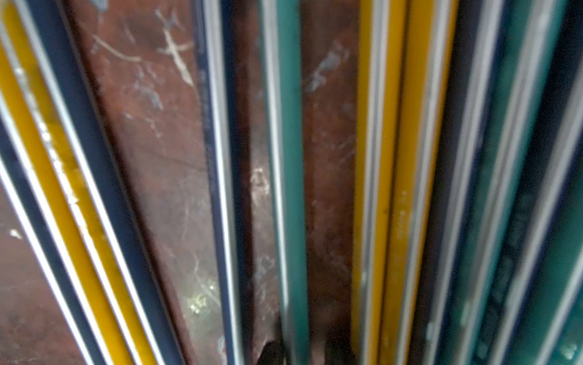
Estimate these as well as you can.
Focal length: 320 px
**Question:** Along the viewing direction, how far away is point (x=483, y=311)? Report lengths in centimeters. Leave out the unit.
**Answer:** 7.3

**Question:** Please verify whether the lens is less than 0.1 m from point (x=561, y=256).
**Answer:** Yes

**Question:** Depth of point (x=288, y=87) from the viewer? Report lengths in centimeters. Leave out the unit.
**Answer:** 6.1

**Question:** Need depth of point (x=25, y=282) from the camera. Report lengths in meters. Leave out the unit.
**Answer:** 0.114

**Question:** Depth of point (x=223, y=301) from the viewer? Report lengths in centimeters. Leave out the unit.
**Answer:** 9.0

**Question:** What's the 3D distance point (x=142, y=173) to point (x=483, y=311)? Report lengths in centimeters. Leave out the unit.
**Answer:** 8.6

